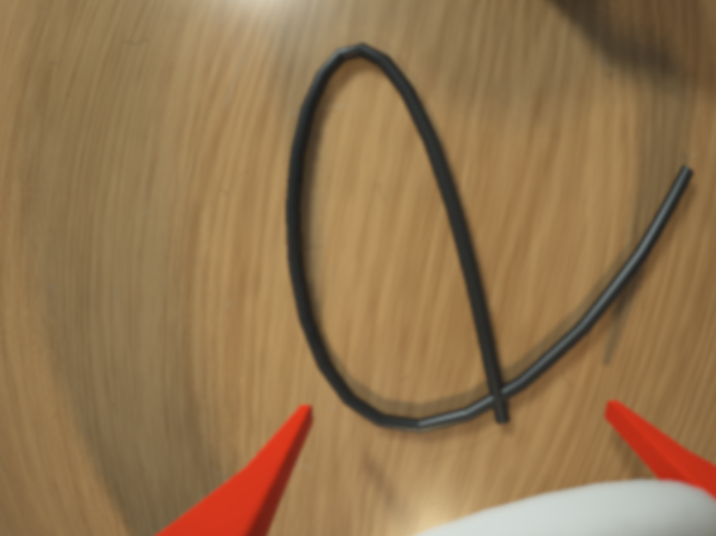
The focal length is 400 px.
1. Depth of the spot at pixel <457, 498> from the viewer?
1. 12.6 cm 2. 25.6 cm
1
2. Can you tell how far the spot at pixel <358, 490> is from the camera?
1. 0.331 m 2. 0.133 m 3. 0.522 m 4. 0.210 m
2
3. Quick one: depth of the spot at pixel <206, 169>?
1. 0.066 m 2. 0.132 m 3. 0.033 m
2
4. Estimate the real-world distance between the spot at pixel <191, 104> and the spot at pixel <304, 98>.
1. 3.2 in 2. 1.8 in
2
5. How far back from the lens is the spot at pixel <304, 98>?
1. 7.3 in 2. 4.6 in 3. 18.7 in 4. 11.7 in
2
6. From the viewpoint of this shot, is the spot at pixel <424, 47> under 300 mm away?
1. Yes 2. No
1
